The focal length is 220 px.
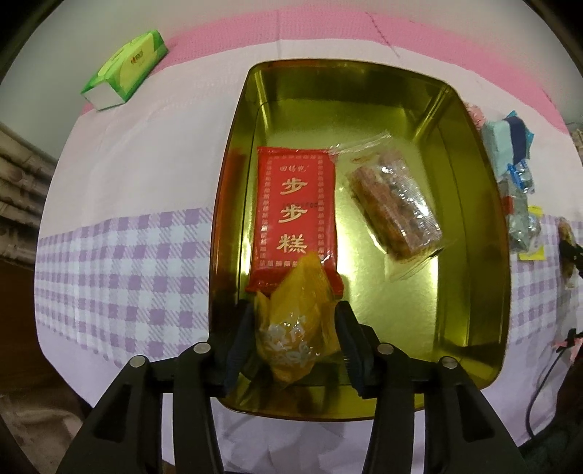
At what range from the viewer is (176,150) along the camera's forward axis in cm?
17.6

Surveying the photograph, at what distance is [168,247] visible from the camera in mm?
158

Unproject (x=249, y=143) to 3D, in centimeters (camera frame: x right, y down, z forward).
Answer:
(-3.1, -7.4, 14.9)

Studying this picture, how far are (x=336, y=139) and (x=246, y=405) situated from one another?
0.19 meters

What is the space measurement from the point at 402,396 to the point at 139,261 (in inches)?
7.72

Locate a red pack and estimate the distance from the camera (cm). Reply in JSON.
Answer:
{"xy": [295, 215], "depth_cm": 14.2}

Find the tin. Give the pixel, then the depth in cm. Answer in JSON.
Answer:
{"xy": [474, 226], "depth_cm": 13.1}

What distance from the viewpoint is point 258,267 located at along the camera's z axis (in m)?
0.14

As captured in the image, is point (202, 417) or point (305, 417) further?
point (305, 417)

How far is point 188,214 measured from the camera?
6.38 inches

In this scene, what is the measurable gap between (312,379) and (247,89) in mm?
207

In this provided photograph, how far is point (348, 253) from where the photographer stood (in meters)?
0.15

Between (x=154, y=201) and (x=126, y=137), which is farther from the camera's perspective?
(x=126, y=137)

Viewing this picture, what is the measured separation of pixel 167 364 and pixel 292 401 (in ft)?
0.25

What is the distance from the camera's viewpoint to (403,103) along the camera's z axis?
161 mm

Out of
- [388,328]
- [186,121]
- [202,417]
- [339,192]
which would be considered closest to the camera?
[202,417]

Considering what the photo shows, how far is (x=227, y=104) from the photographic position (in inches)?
7.20

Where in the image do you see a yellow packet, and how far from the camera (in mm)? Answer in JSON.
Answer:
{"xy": [295, 321], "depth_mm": 108}

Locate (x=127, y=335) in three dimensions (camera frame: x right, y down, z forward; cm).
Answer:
(-14.4, 7.8, 14.6)

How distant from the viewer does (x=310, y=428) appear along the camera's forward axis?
12.5cm
